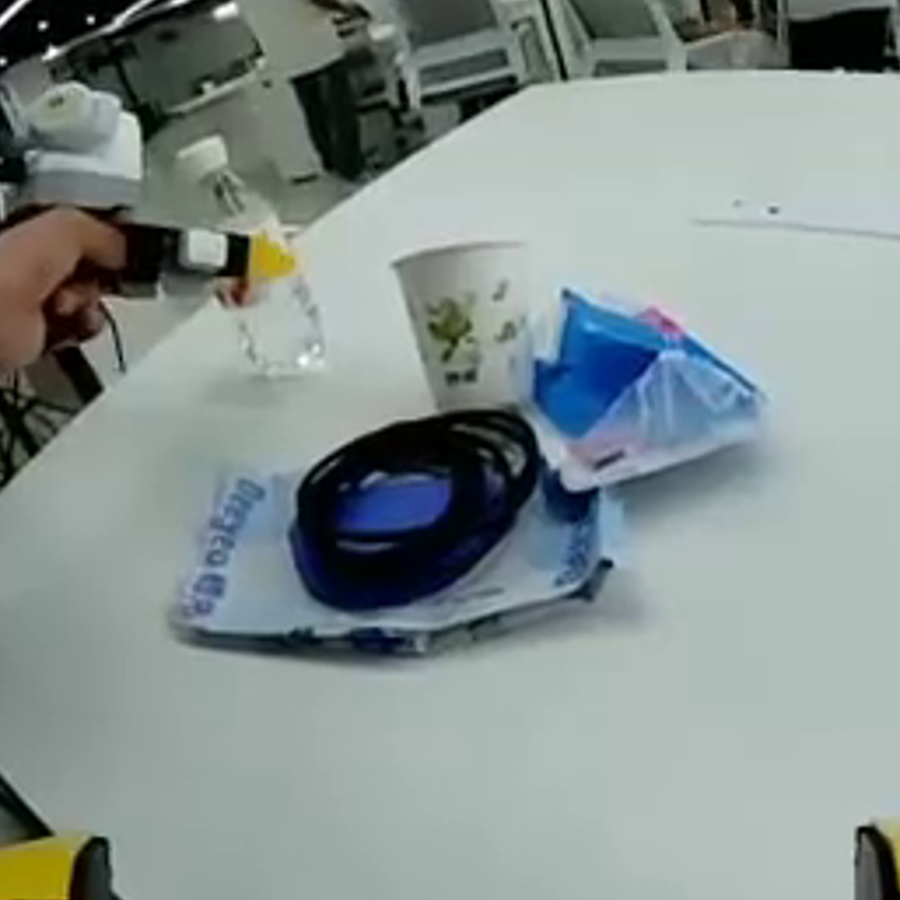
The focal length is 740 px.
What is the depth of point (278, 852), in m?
0.241
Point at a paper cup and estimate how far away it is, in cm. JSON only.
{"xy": [467, 295], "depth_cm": 33.3}
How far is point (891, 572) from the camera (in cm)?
25.3
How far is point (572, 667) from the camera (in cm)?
26.7
